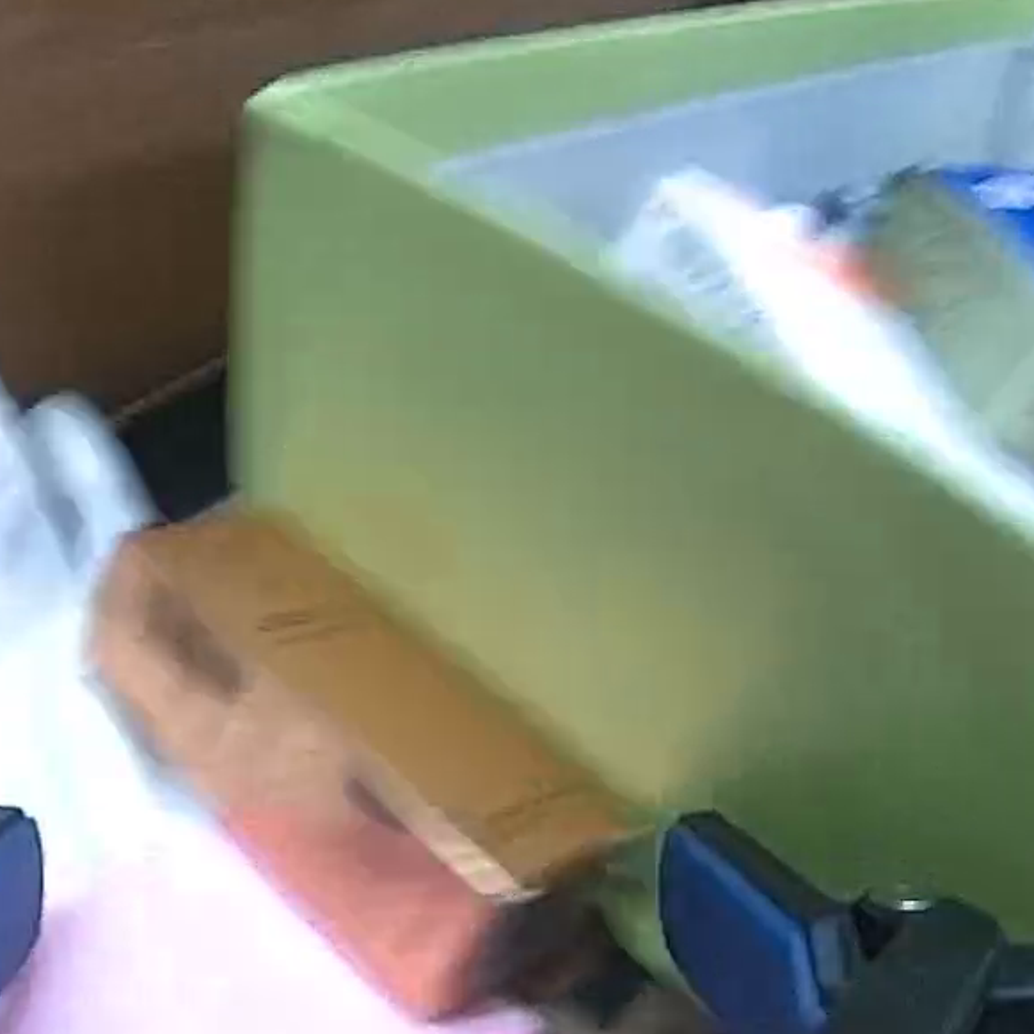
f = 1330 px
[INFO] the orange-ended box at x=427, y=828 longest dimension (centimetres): 8.7
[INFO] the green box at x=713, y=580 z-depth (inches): 6.1
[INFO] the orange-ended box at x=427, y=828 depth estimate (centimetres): 16.1
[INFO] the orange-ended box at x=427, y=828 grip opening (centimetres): 3.9
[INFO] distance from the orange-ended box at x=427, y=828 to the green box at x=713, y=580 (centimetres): 4.7
